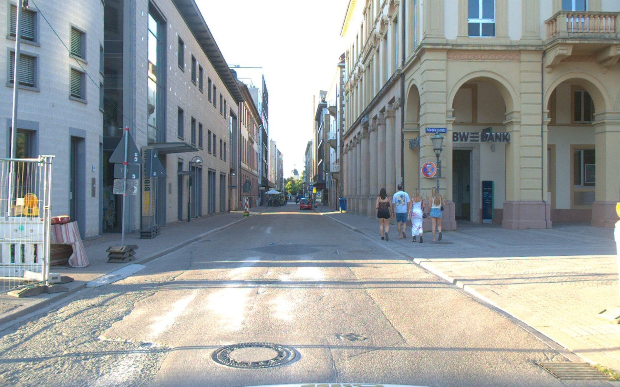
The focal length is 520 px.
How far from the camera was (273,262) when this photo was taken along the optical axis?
1152 centimetres

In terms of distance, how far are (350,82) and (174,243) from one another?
33.3 metres

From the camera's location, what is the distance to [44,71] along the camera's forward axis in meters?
14.8

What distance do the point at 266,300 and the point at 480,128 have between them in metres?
20.4

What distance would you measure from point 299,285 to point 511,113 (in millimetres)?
15950

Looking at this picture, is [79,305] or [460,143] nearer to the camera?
[79,305]

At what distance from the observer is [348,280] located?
918cm

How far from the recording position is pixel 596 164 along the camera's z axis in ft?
72.1

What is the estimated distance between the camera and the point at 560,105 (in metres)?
25.4

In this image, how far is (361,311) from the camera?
6722mm

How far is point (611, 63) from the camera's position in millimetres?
20773

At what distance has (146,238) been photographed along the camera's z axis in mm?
17981

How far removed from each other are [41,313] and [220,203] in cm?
3846

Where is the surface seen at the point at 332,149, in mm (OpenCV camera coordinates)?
(2372, -5227, 70384)

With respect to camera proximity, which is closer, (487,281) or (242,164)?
(487,281)

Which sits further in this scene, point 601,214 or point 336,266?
point 601,214

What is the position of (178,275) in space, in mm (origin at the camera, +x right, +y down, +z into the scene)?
(-2554, 1522, 9710)

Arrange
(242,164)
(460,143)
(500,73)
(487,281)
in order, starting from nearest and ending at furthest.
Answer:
(487,281), (500,73), (460,143), (242,164)

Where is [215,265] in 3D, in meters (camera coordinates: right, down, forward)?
(-2.13, 1.52, 11.12)

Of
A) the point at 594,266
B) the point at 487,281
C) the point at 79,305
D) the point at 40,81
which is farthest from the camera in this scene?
the point at 40,81

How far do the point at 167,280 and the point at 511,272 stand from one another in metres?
6.21

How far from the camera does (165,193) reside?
25146 mm

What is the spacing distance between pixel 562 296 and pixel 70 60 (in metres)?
14.6
